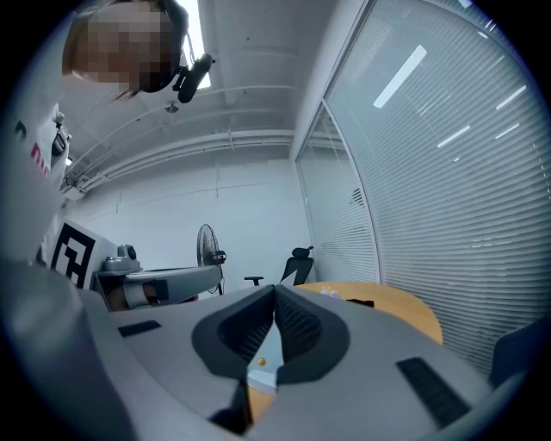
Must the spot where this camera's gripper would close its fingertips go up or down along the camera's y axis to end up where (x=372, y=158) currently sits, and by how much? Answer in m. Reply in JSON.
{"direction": "up", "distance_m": 0.454}

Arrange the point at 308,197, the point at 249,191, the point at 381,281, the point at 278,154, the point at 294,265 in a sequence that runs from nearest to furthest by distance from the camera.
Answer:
the point at 381,281 → the point at 294,265 → the point at 308,197 → the point at 249,191 → the point at 278,154

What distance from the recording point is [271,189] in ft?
6.96

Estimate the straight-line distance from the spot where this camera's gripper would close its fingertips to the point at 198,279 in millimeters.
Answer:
79

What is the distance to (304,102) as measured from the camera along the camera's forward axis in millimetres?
1300

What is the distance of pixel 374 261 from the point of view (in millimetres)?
731

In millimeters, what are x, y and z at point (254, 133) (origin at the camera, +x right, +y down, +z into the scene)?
(-371, -1308, 1714)

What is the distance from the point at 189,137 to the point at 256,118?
1.34 meters

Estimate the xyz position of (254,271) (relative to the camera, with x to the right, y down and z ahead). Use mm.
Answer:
(-366, 751, 1826)

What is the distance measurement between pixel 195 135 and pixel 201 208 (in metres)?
1.45

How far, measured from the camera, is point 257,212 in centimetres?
201.0

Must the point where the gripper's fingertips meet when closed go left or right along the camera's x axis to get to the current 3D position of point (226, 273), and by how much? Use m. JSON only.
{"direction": "left", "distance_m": 0.774}

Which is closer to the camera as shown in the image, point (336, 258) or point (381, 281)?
point (381, 281)

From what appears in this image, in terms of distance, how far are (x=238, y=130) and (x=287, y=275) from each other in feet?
8.45

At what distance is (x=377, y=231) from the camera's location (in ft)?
2.39

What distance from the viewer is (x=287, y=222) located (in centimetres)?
201.4

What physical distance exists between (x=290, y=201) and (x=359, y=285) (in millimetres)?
1588

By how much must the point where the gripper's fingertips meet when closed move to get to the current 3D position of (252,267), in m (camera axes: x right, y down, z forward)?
(-0.384, 0.634, 1.729)

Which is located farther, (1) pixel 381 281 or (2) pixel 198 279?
(1) pixel 381 281

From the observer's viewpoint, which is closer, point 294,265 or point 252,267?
point 294,265

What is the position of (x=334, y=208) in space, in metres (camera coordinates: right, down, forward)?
(0.536, -0.126, 1.195)

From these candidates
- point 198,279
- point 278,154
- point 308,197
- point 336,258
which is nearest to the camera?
point 198,279

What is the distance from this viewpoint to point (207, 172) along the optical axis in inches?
81.43

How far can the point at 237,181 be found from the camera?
6.878ft

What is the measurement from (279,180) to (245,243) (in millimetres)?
1185

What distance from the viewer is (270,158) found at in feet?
7.47

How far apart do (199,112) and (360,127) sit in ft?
8.30
